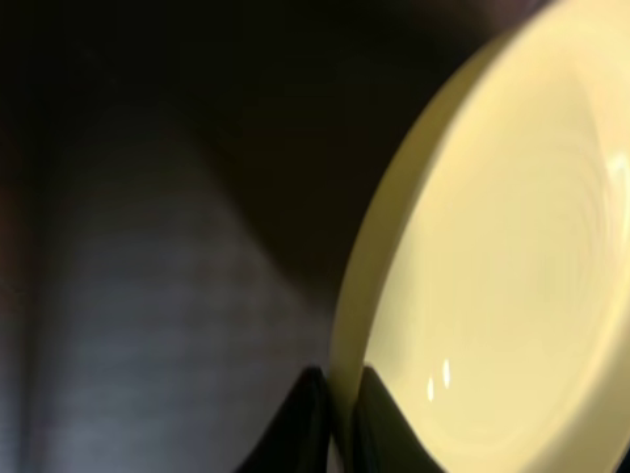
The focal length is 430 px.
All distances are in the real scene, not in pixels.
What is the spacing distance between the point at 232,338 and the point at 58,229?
0.09 m

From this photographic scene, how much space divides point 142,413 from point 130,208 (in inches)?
3.45

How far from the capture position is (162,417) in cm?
18.9

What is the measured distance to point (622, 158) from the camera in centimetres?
14.2

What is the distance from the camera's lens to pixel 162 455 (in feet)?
0.63

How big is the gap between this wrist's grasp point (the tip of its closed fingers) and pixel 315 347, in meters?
0.14

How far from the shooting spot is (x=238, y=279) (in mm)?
201

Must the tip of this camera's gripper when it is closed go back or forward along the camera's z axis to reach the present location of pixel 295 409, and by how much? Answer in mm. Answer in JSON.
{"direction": "back", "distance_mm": 24}

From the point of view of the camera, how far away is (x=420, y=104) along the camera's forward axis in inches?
9.92

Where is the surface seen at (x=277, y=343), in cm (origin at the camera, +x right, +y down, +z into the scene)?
(-1.9, 5.4, 21.7)

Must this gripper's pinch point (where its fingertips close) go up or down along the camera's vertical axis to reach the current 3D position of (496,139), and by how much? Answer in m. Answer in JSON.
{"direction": "up", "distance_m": 0.058}

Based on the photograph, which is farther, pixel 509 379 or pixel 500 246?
pixel 509 379

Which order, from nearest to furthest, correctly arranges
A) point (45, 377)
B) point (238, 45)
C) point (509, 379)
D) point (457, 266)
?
point (457, 266) < point (509, 379) < point (45, 377) < point (238, 45)

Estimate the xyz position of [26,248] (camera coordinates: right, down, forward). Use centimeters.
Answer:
(-10.4, 0.5, 15.6)

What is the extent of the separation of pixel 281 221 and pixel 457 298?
0.11 meters

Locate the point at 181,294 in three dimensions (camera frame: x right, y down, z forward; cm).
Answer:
(-5.8, 2.5, 18.8)

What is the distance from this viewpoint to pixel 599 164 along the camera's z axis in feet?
0.45

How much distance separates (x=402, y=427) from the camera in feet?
0.21

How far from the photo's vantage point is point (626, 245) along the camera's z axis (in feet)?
0.55

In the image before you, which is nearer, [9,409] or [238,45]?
[9,409]

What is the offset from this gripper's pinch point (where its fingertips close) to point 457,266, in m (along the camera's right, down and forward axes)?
(0.036, -0.026, 0.019)

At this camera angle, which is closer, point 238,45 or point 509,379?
point 509,379

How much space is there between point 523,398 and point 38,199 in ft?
0.62

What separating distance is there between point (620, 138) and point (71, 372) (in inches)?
8.49

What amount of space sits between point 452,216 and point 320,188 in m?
0.12

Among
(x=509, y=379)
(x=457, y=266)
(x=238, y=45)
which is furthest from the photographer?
(x=238, y=45)

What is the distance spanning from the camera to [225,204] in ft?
0.64
